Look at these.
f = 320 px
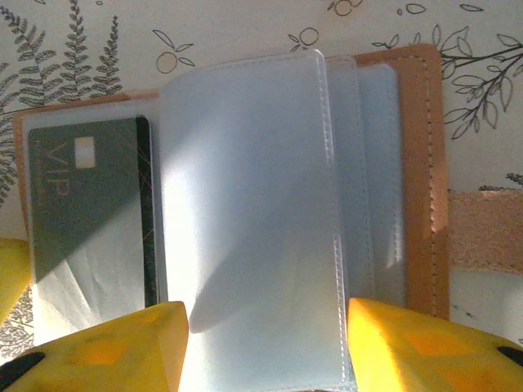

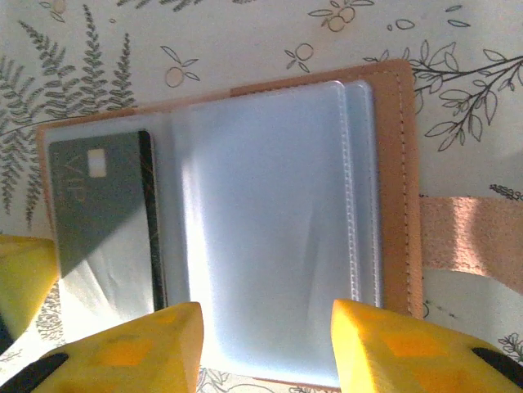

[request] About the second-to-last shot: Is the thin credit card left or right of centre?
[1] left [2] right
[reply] [1]
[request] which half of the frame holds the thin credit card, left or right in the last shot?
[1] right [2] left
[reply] [2]
